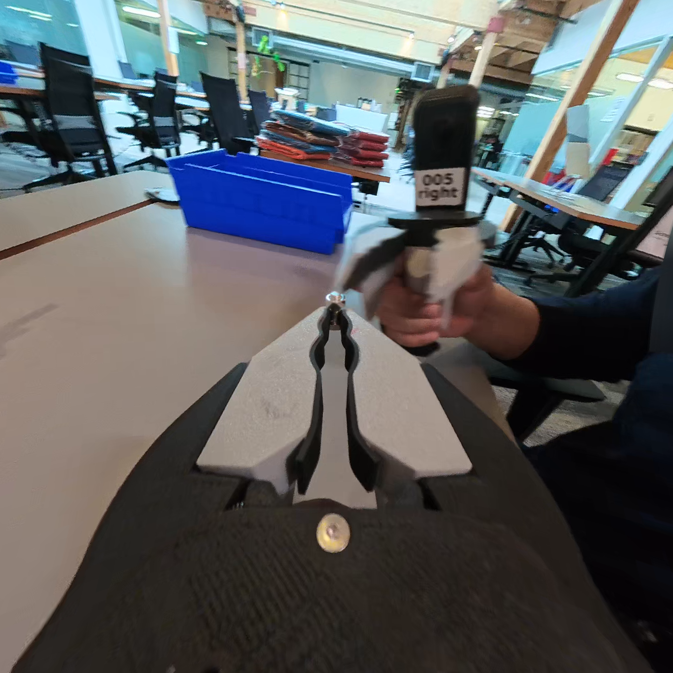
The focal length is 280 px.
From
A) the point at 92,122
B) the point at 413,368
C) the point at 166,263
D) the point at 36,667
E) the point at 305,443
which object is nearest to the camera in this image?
the point at 36,667

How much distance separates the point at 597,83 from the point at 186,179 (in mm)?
6069

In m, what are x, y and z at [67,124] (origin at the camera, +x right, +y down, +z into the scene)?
(-1.988, -1.566, 2.084)

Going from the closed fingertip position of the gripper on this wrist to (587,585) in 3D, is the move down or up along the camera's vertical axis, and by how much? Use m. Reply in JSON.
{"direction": "down", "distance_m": 0.056}

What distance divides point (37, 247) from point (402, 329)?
0.480m

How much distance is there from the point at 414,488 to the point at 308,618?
1.15 inches

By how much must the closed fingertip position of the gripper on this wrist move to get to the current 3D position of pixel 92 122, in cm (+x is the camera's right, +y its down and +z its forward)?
(-198.6, -172.4, 214.5)

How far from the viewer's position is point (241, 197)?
1.486 ft

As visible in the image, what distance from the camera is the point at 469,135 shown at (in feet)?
0.665

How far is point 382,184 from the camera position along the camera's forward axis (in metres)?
4.924

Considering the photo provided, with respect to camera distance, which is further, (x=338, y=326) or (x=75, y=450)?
(x=75, y=450)

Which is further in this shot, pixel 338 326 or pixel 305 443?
pixel 338 326

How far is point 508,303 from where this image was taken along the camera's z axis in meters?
0.316

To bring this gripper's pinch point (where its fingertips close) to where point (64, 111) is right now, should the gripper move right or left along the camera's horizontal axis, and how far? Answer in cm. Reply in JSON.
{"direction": "left", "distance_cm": 197.4}

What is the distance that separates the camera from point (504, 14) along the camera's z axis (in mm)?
4965

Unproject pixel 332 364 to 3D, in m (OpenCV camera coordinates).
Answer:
(-0.004, 0.029, 0.289)

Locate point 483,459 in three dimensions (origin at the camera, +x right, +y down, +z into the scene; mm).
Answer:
(34, 29, 66)

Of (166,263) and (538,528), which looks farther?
(166,263)

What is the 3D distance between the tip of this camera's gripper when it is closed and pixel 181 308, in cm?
24.3

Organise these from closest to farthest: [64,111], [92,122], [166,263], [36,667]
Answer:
[36,667], [166,263], [64,111], [92,122]

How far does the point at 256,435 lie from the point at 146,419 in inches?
7.42

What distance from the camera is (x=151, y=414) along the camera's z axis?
214 mm

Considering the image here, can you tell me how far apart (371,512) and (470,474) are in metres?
0.026

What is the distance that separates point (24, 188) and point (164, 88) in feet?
5.324

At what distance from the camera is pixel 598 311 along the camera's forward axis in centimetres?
34.3

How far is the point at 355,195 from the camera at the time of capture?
376.8 cm

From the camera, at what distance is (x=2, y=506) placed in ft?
0.514
